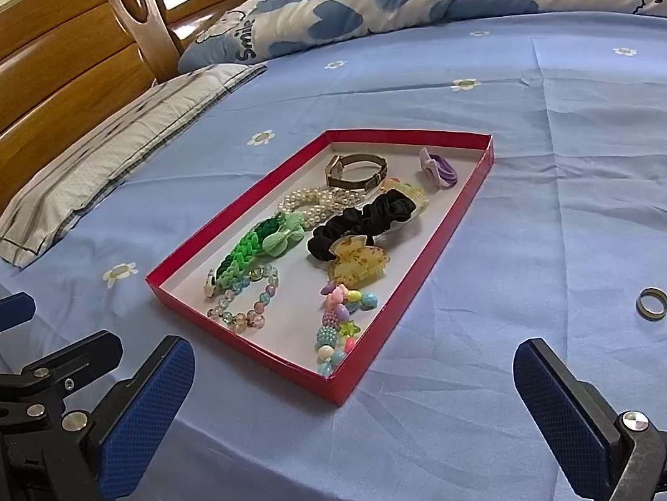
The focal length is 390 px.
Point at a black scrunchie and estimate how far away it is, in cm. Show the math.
Pixel: (390, 207)
Edges: (308, 248), (414, 203)
Size in pixels = sqrt((414 - 308)**2 + (248 - 203)**2) = 115 px
True size ~ 9.1 cm
Distance from the camera = focal length * true size / size in pixels = 390 * 9.1 / 115 = 30.9 cm
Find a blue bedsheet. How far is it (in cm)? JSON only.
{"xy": [424, 494], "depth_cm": 14.2}
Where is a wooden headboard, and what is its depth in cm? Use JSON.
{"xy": [32, 110], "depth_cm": 72.7}
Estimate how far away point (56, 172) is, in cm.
63.4
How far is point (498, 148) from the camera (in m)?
0.373
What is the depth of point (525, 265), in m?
0.247
